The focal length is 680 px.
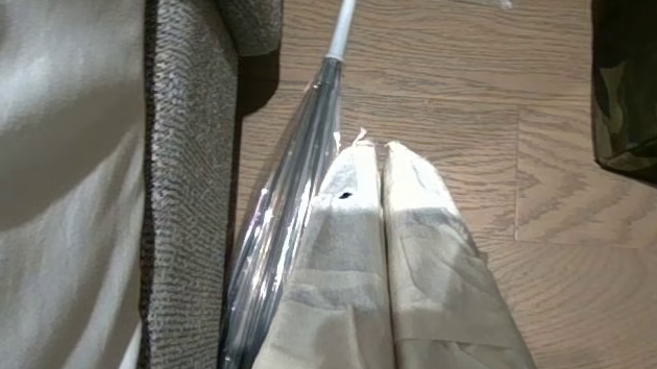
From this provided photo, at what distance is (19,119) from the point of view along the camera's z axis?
0.614 feet

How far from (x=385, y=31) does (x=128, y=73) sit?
0.445 meters

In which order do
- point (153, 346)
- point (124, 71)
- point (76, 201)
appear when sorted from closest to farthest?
point (76, 201) < point (124, 71) < point (153, 346)

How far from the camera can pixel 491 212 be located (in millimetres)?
659

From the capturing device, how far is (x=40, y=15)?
0.685 ft

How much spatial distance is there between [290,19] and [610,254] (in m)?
0.393

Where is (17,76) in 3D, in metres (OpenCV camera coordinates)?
(-0.089, -0.031, 0.190)

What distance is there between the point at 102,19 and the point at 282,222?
0.399 meters

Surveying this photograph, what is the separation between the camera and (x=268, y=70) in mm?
685

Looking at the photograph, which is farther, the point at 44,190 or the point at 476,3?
the point at 476,3

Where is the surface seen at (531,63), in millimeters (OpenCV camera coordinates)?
(202, -121, 684)

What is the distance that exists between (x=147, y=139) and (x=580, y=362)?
484 millimetres

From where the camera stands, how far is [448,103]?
26.70 inches

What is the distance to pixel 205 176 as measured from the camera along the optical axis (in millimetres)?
429

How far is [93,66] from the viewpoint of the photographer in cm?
24.0

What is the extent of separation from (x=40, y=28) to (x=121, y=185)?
0.087 metres

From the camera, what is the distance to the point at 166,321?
1.142 feet

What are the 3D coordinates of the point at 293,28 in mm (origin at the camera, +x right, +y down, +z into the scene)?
(-37, -159, 694)

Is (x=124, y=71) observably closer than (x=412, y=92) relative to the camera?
Yes

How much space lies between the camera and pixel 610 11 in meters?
0.660

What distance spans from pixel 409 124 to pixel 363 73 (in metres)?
0.070

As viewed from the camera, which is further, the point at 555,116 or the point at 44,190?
the point at 555,116

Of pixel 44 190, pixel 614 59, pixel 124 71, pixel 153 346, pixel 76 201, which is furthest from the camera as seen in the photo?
pixel 614 59
